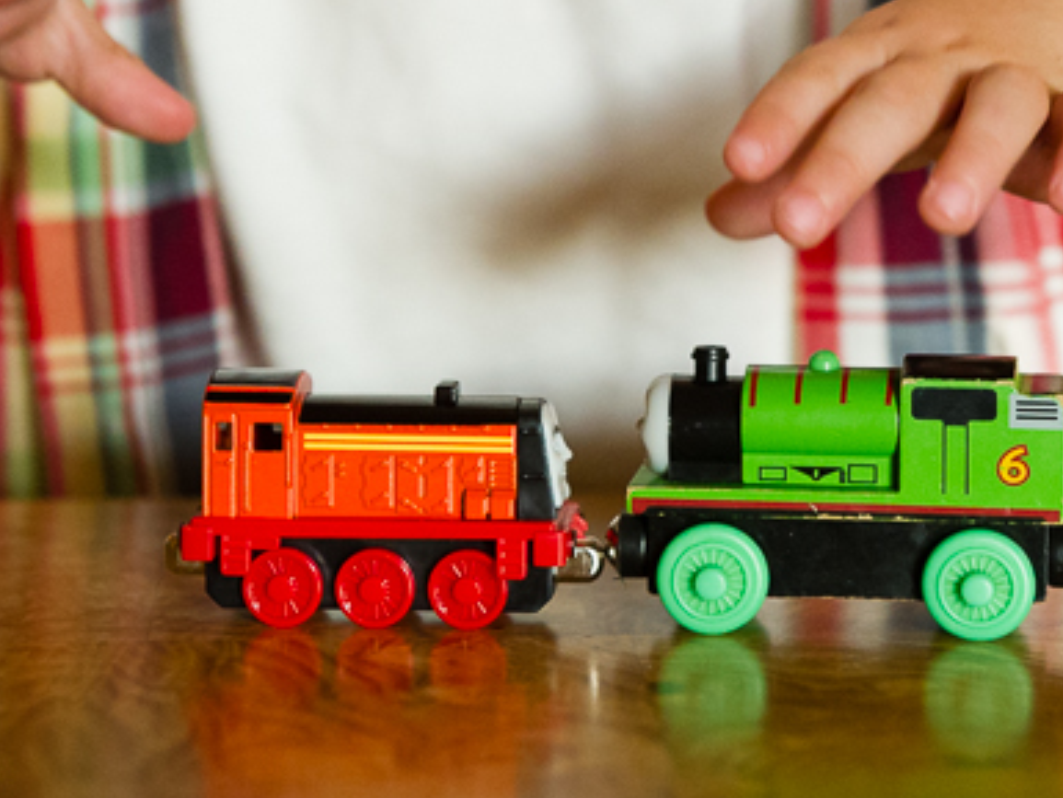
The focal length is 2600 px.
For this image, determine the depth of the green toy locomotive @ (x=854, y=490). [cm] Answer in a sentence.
Seen from the camera, the green toy locomotive @ (x=854, y=490) lies at a depth of 42.4 centimetres.

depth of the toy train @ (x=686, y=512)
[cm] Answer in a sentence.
The distance from the camera to the toy train @ (x=686, y=512) is 42.3 centimetres.

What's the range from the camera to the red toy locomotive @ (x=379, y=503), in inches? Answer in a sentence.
The red toy locomotive @ (x=379, y=503) appears at a camera distance of 16.9 inches.

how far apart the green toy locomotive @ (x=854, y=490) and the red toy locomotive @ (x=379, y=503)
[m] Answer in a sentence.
In the real scene, the green toy locomotive @ (x=854, y=490) and the red toy locomotive @ (x=379, y=503) are separated by 0.078 metres, point to point.

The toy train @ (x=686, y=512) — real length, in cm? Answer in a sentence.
The actual length of the toy train @ (x=686, y=512) is close to 13.9 centimetres.

